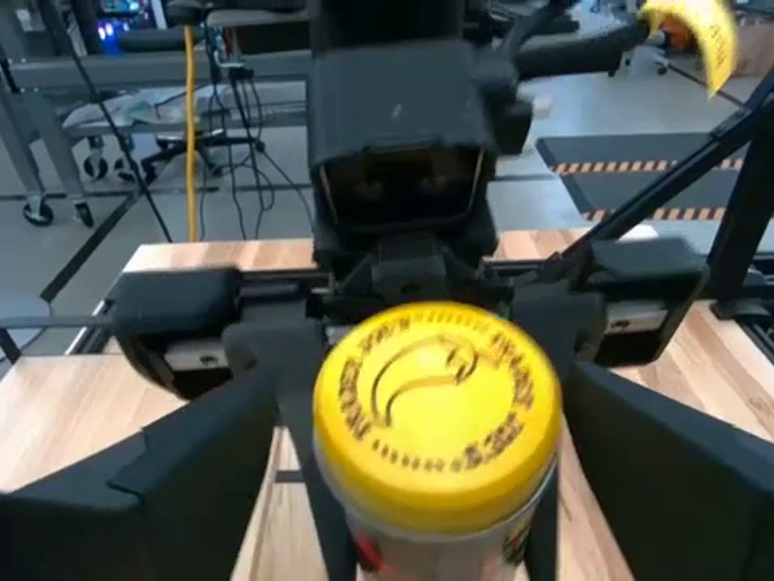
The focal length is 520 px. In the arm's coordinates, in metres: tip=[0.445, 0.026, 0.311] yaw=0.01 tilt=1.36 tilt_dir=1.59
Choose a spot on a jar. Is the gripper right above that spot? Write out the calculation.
Jar: pixel (437, 404)
Spot straight below the gripper: (428, 387)
Offset right in the image ≈ 0.001 m
Offset up in the image ≈ -0.010 m
Image right, in the arm's axes = (cos(yaw), sin(yaw)) = (cos(0.01), sin(0.01)) = (1.000, 0.010)
Image up, in the arm's axes = (-sin(yaw), cos(yaw)) = (-0.010, 1.000)
Move = offset right × image right + offset up × image up = 0.001 × (1.000, 0.010) + (-0.010) × (-0.010, 1.000) = (0.001, -0.010) m
Target = tip + move = (0.445, 0.026) + (0.001, -0.010) = (0.446, 0.016) m
Length of the move = √(0.001² + (-0.010)²) = 0.010 m
Lined up (within 0.02 m)? 0.010 < 0.02, so yes
